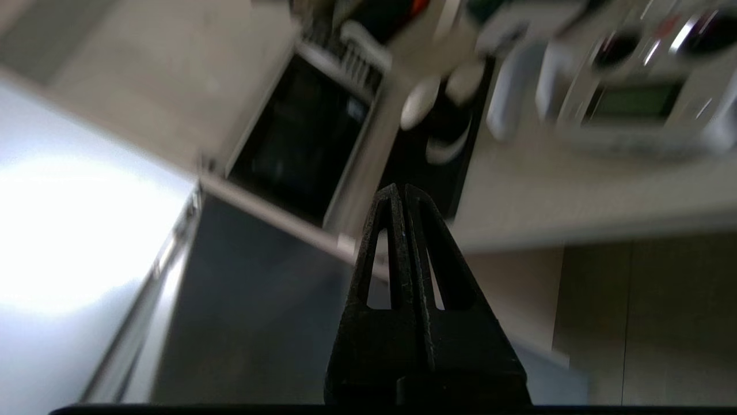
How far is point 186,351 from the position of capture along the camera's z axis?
51.2 cm

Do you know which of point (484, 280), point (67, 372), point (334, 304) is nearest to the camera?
point (67, 372)

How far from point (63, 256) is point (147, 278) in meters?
0.10

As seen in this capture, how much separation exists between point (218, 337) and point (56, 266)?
21.7cm

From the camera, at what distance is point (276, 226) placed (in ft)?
2.02

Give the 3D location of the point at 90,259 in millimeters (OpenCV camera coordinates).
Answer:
(-354, 63, 467)

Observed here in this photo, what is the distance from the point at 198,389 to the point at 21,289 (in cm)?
24.4

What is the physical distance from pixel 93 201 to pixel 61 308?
0.13 meters

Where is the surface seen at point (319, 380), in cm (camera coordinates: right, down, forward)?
(-8.3, 27.7, 60.2)

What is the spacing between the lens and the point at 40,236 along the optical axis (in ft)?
1.46

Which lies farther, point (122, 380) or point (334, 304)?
point (334, 304)

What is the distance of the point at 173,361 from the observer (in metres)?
0.50

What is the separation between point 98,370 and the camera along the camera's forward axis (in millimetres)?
457

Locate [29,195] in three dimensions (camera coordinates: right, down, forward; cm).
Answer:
(-41.1, -1.6, 44.6)

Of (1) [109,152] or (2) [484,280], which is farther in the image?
(2) [484,280]

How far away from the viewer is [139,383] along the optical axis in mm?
477

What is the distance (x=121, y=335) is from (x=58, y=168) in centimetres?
22.5

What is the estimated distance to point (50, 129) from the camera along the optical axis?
471 millimetres

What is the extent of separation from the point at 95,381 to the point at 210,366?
132 mm

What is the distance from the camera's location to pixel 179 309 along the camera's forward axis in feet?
1.69

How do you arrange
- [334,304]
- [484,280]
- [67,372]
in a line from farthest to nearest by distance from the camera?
[484,280]
[334,304]
[67,372]

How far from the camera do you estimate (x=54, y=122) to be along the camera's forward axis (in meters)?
0.47
